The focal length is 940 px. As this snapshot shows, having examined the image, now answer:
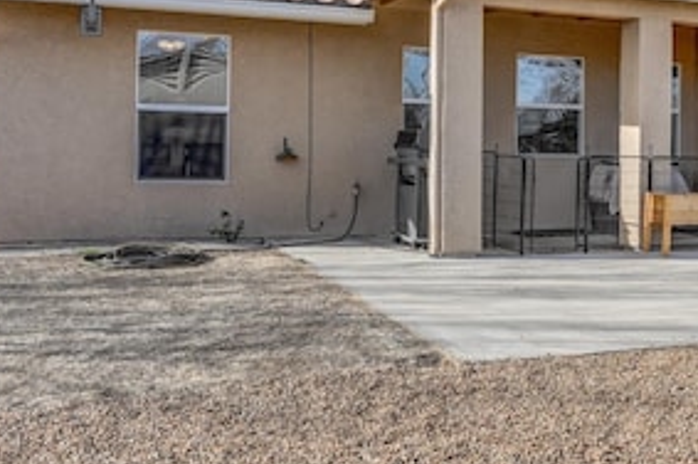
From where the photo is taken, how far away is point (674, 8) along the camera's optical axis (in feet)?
30.6

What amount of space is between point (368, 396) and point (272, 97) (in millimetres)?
6438

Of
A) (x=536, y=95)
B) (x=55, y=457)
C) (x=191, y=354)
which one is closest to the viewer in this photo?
(x=55, y=457)

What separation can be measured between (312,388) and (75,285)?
356 centimetres

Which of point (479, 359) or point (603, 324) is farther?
point (603, 324)

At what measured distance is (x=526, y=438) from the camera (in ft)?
12.3

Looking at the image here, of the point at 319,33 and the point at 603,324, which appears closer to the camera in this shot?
the point at 603,324

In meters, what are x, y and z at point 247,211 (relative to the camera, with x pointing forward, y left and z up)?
(10.45, 1.04, 0.24)

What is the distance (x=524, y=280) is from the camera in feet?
24.9

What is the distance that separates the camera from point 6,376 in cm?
493

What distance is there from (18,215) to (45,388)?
18.7 ft

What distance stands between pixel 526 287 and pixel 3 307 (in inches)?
142

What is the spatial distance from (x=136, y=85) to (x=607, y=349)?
651cm

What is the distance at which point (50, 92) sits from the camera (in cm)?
994

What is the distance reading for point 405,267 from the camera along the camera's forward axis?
8277mm

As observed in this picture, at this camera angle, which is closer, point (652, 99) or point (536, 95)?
point (652, 99)

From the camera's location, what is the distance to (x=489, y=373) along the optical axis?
15.3ft

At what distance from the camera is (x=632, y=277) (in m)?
7.78

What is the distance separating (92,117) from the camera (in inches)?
396

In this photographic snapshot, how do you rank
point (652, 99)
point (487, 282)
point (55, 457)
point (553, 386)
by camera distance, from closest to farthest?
point (55, 457) < point (553, 386) < point (487, 282) < point (652, 99)

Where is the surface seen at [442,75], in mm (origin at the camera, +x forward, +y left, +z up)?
(8704, -874, 1462)

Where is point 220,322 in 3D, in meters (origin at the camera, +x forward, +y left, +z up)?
(6.03, 0.75, -0.54)

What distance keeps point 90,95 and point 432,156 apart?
11.8 ft
